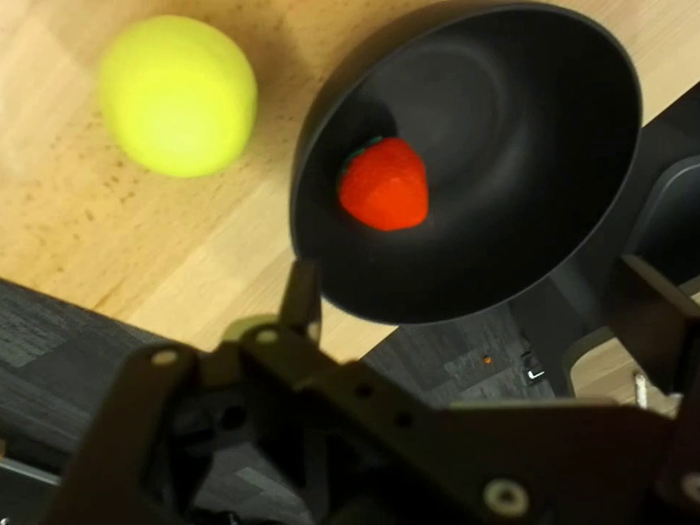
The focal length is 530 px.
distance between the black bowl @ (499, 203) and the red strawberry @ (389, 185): 9.6 centimetres.
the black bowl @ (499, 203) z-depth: 31.7 centimetres.
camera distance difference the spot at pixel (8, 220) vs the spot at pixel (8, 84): 3.9 centimetres.
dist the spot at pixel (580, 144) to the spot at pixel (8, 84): 26.6 centimetres.
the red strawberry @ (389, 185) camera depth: 25.4 centimetres.
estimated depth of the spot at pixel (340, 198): 29.7 centimetres.
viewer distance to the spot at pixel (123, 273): 30.3 centimetres.
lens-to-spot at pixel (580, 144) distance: 28.0 centimetres.
